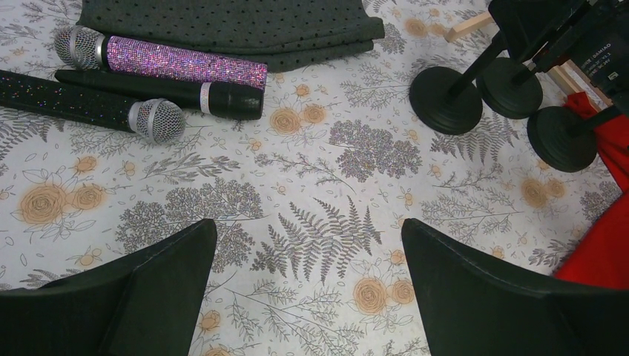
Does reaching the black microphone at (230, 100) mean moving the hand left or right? Looks like left.
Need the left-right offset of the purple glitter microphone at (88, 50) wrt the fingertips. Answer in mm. Roughly 254 mm left for the purple glitter microphone at (88, 50).
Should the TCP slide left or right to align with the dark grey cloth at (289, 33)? From what I can see, left.
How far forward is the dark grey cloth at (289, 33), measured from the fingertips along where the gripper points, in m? Estimated 0.356 m.
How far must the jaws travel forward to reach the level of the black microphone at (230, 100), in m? Around 0.226 m to go.
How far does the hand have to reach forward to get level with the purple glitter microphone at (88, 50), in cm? That'd be 25.9 cm.
